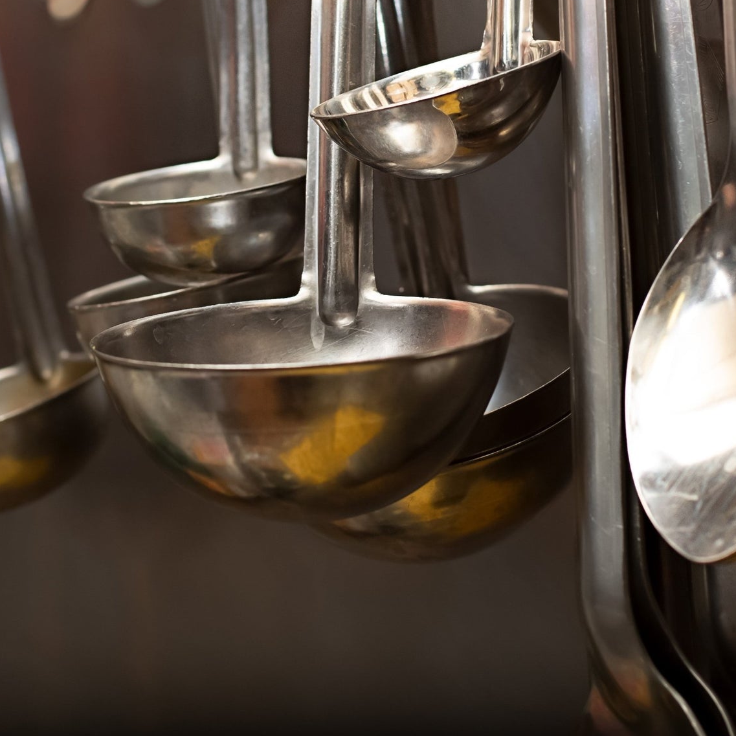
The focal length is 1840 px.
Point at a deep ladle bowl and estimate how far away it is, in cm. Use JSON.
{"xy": [307, 399], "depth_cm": 40.6}
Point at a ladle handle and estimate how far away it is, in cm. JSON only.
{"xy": [3, 175], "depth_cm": 58.5}
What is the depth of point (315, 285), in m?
0.445
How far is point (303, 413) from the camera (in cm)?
40.6
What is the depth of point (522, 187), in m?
0.538
